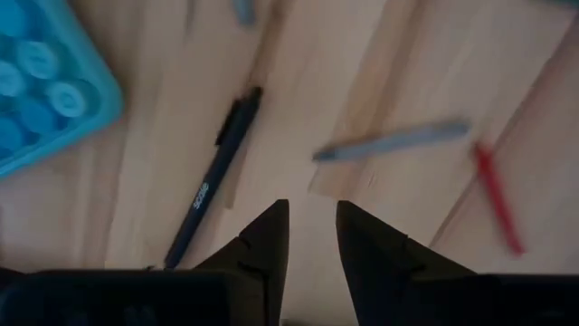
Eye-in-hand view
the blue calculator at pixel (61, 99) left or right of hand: Left
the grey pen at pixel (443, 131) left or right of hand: Right
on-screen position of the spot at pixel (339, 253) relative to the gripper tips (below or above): Below
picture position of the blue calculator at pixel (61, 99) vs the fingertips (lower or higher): Higher
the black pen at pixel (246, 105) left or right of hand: Left
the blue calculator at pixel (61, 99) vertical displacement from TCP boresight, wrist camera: Up: 4 centimetres
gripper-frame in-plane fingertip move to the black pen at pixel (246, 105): Left: 3 centimetres, then up: 3 centimetres
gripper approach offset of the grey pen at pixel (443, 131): 7 centimetres
